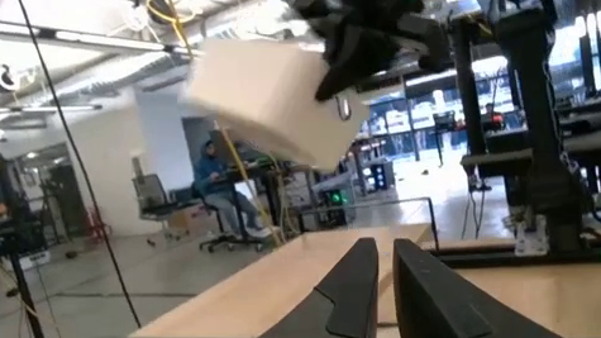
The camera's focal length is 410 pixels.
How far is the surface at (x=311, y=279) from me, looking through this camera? 1.3 feet
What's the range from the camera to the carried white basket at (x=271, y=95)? 1.3 feet
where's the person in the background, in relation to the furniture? on a chair at a desk
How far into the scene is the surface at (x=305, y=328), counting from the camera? 0.2 feet
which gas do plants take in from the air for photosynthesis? carbon dioxide
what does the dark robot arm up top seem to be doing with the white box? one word lifting
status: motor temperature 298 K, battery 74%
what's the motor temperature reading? 298 K
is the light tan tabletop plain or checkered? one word plain
